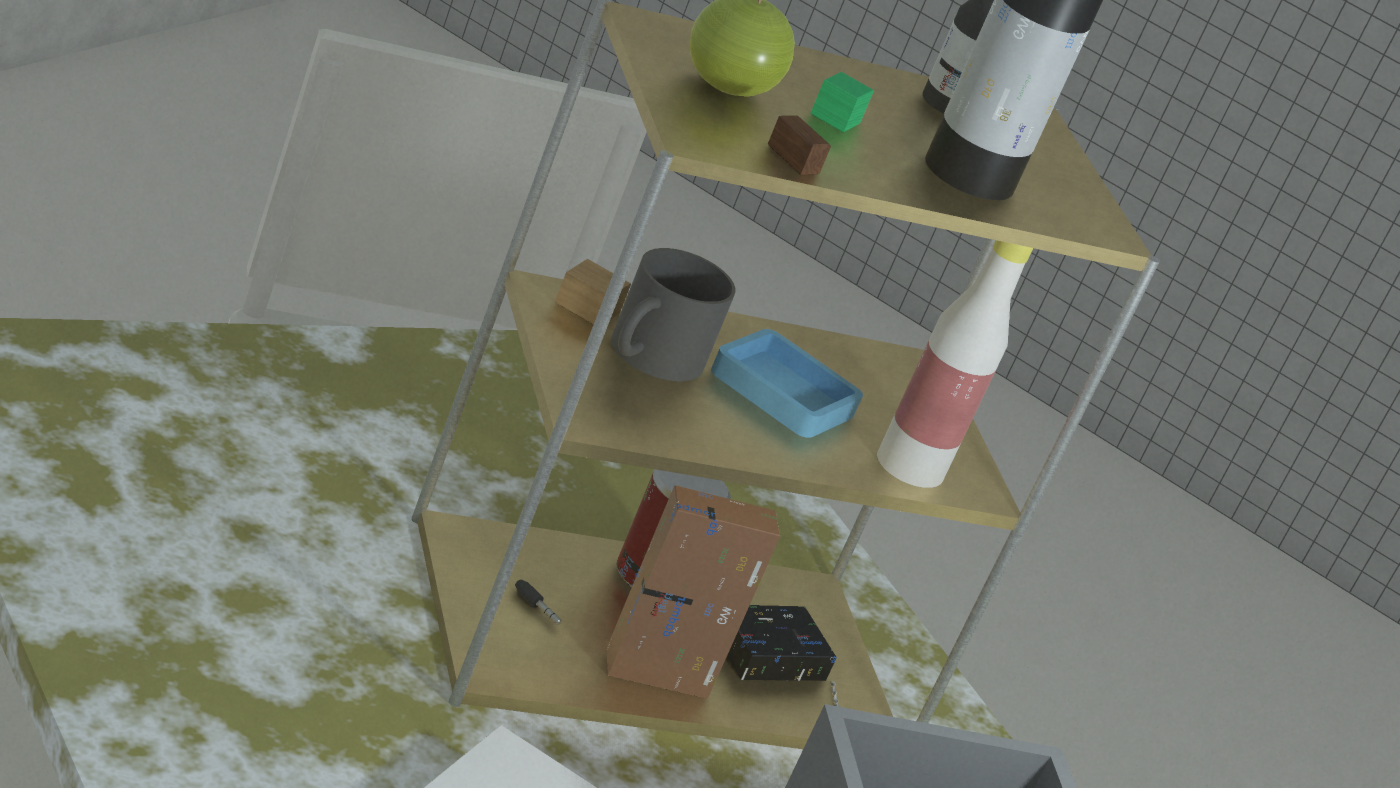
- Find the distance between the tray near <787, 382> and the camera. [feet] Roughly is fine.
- 8 feet
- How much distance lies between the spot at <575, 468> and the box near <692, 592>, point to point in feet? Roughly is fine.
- 1 foot
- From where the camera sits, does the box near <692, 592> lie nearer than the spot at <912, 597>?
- yes
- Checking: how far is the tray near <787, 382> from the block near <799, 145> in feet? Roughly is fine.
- 1 foot
